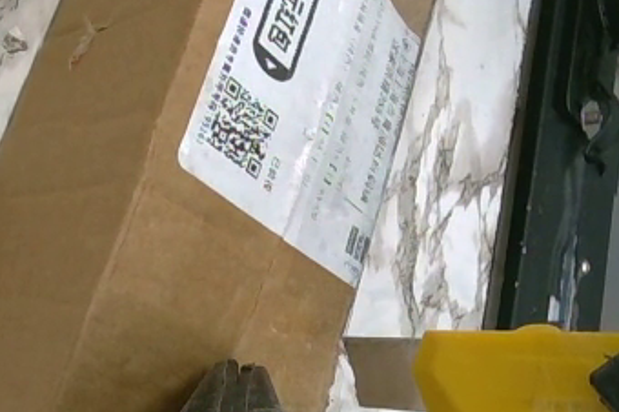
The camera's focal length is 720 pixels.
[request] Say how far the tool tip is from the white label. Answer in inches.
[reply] 2.4 in
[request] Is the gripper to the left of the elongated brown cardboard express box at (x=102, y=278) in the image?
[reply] Nope
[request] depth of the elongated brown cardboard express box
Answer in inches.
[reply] 5.0 in
